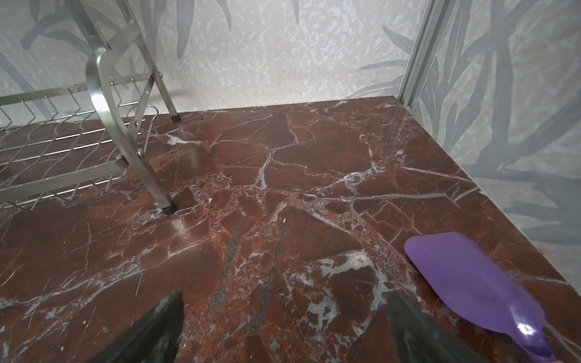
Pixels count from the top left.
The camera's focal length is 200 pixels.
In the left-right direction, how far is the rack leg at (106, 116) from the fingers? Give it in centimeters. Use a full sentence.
In the left-right direction, the rack leg at (106, 116) is displaced from the claw by 15.1 centimeters left.

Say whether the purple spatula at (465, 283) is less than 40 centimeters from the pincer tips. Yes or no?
yes

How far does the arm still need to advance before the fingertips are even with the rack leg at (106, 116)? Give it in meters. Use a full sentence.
The gripper's remaining advance to be level with the rack leg at (106, 116) is 0.124 meters.

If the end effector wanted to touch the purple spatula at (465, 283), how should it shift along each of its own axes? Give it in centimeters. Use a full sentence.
Move the gripper 15.3 centimeters right, 5.8 centimeters down and 5.3 centimeters forward.

